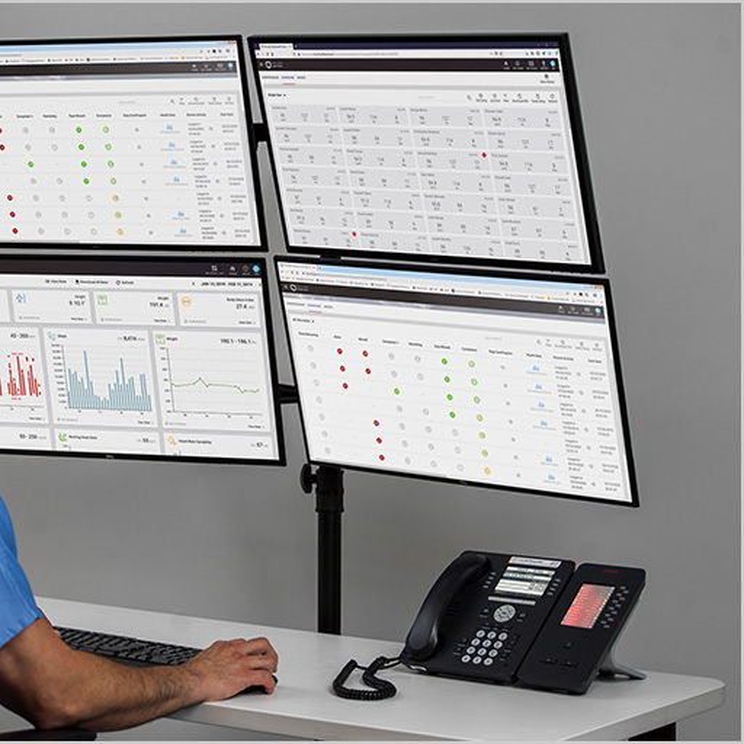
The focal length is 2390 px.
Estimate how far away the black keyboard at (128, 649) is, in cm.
337.1
